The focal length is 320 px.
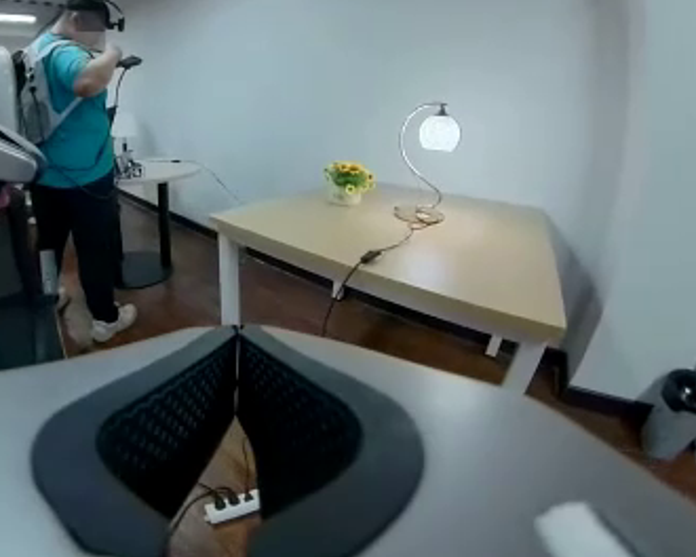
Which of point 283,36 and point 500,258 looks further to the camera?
point 283,36

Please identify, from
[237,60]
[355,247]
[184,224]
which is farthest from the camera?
[184,224]

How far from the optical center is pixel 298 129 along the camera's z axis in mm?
1737

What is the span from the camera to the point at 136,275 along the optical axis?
172.6 centimetres

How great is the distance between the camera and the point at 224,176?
2.13m

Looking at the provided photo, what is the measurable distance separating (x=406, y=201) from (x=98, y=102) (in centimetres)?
136.3

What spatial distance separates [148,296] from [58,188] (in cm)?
86.2

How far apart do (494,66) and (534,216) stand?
0.65 meters

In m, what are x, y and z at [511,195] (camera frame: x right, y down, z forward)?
(0.743, -0.327, 1.403)

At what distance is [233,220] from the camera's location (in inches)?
37.33

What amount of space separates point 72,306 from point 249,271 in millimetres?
1133

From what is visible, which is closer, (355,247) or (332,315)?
(355,247)

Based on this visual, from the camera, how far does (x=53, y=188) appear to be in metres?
0.89

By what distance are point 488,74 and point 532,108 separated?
0.24m

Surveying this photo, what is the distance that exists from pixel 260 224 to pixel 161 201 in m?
1.22

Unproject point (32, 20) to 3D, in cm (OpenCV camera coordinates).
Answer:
(-355.9, -280.2, 162.3)

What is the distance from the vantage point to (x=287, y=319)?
68.49 inches

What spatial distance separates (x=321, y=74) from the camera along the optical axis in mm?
1532

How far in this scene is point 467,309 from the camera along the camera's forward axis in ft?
2.27

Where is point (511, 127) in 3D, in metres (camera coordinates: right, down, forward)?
(0.745, -0.593, 1.282)

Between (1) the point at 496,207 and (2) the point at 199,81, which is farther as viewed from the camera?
(2) the point at 199,81

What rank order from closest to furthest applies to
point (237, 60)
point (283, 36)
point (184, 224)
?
point (283, 36) → point (237, 60) → point (184, 224)

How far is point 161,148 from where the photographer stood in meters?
2.37
